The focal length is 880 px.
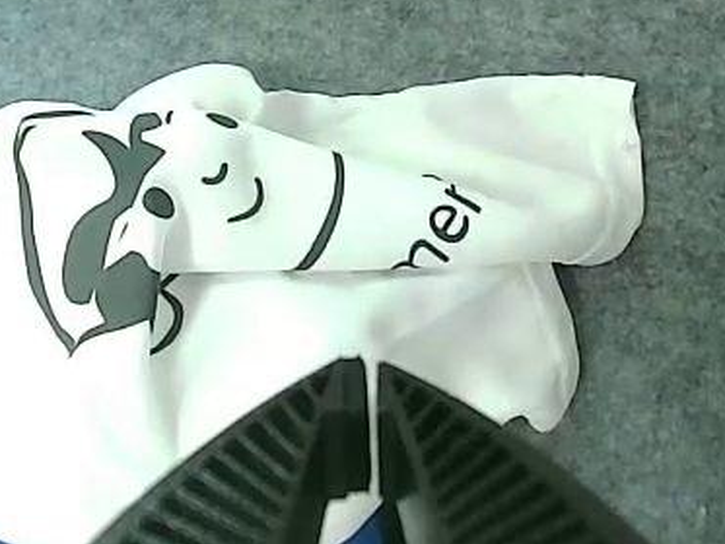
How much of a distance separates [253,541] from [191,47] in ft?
0.91

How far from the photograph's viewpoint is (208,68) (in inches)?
11.97

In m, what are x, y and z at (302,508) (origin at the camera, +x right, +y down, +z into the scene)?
(-0.007, 0.028, 0.106)

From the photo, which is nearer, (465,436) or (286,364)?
(465,436)

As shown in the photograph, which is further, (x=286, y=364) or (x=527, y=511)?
(x=286, y=364)

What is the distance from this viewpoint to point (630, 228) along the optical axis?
29.7cm

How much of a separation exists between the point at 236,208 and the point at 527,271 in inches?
3.69

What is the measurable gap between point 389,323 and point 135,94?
0.15 meters

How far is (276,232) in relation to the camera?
0.847ft

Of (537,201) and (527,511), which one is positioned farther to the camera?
(537,201)

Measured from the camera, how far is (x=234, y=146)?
0.860 ft

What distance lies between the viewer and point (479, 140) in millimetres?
300

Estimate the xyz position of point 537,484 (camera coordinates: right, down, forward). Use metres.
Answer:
(0.020, 0.025, 0.103)

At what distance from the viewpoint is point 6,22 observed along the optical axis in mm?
361

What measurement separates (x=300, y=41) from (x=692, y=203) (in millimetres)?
157

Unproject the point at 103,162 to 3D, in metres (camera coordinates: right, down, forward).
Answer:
(-0.079, -0.034, 0.274)

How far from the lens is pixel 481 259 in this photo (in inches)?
10.61

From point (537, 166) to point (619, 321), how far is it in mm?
61

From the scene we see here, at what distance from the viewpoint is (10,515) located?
25.1 centimetres

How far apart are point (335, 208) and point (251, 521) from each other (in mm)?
170

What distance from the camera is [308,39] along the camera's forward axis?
1.100 ft
